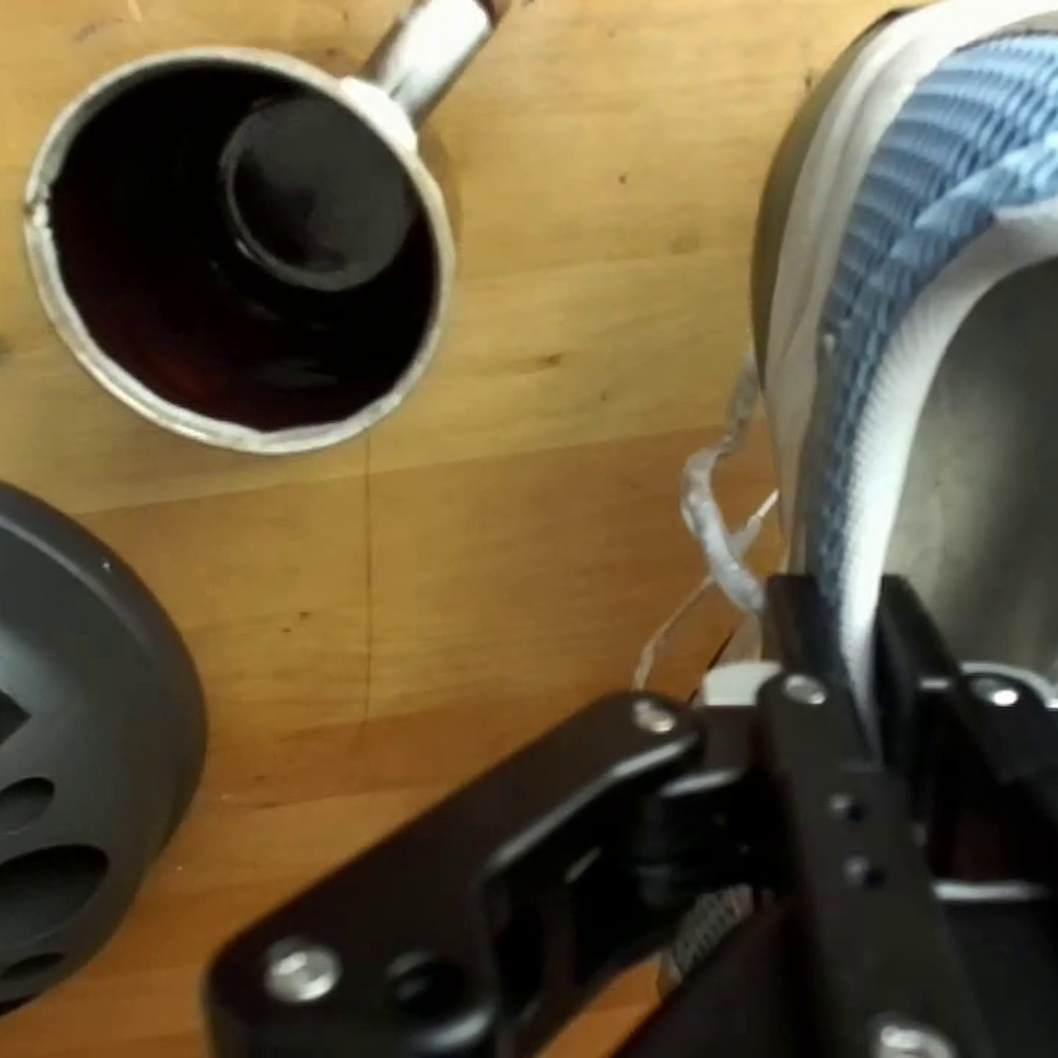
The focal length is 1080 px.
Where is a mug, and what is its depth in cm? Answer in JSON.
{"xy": [240, 218], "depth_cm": 26.6}
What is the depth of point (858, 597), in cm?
15.3
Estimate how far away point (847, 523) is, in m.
0.149
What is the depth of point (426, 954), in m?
0.087
